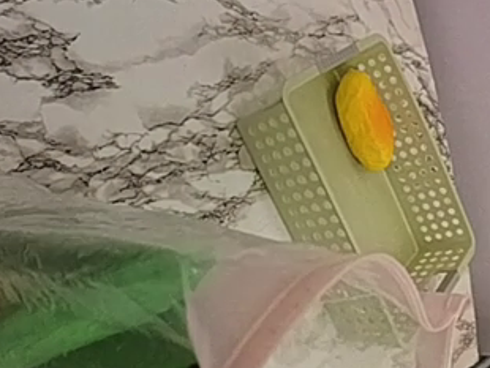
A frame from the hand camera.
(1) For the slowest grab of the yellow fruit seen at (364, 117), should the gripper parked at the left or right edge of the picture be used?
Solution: Left
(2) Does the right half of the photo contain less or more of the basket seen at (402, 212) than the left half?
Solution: More
